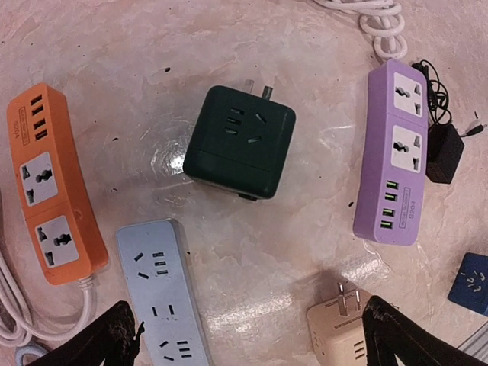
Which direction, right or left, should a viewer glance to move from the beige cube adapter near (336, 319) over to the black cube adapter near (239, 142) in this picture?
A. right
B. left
B
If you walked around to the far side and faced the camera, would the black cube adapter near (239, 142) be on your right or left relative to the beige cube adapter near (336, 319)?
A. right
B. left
A
